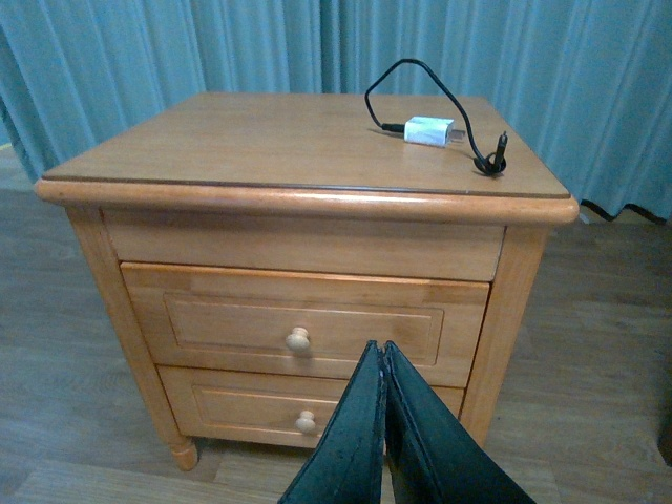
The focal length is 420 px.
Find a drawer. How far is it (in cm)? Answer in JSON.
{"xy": [204, 317], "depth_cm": 45.5}
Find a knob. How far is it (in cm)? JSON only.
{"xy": [305, 422], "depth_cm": 51.8}
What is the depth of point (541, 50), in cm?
114.8
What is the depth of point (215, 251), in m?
0.410
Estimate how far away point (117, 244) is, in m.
0.419
